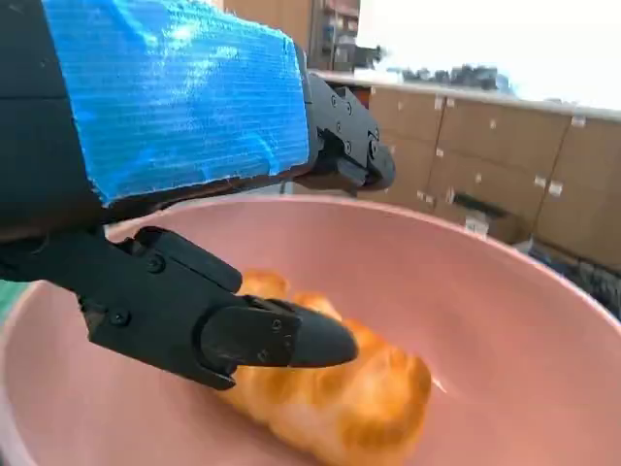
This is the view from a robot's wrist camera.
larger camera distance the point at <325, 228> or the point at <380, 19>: point at <380, 19>
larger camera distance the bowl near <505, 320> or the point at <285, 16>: point at <285, 16>
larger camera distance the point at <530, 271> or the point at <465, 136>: point at <465, 136>
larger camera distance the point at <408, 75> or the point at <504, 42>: point at <408, 75>
